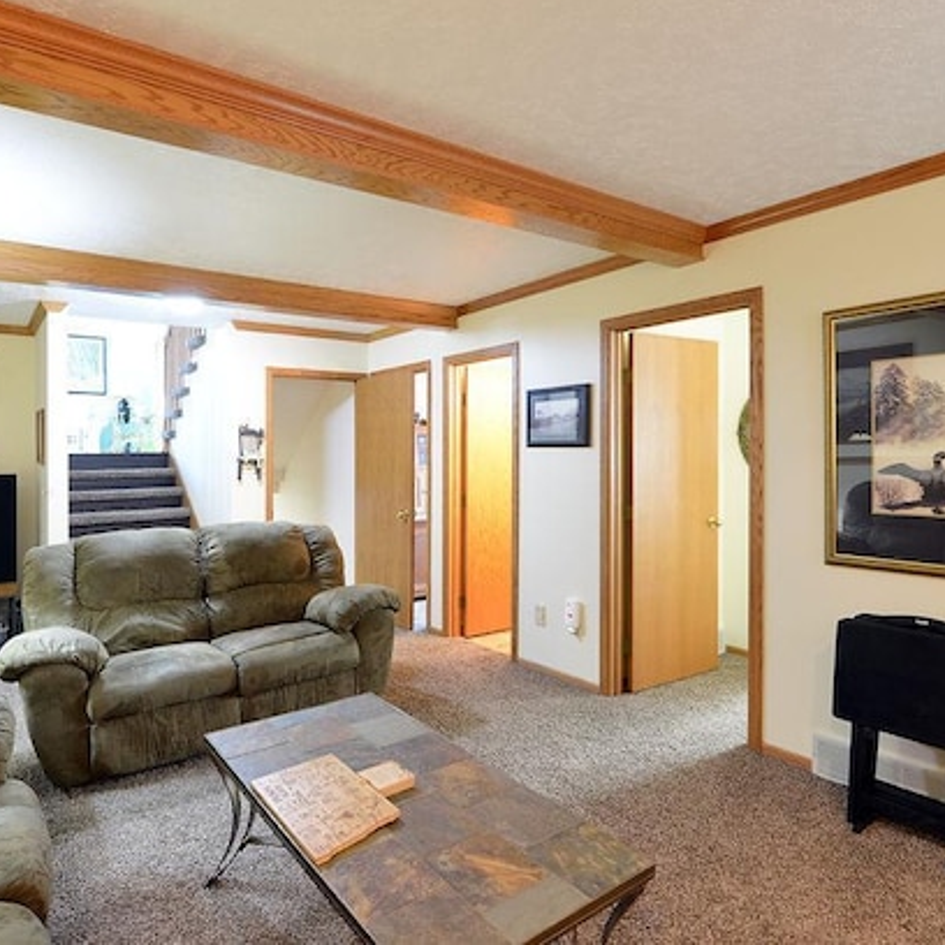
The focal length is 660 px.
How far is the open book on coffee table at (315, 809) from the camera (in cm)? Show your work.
Endpoints: (249, 784), (399, 817)
Real size ≈ 38.2 cm
Apparent size = √((399 - 249)² + (817 - 784)²) = 154 px
Depth = focal length × real size / apparent size = 660 × 38.2 / 154 = 163.7 cm
